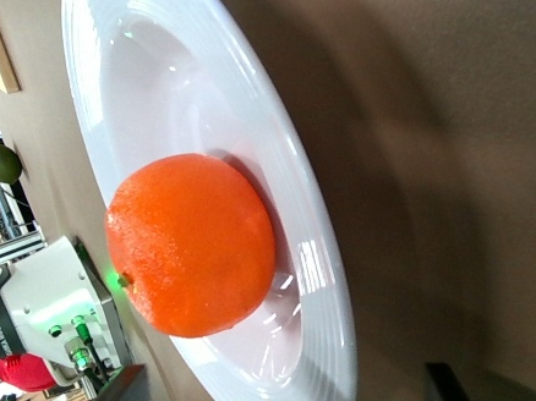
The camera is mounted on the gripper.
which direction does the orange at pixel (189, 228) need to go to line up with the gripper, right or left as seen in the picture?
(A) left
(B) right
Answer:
(B) right
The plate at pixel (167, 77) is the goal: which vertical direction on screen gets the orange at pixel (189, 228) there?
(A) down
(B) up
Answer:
(B) up
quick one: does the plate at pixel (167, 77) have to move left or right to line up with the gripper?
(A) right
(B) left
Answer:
(A) right
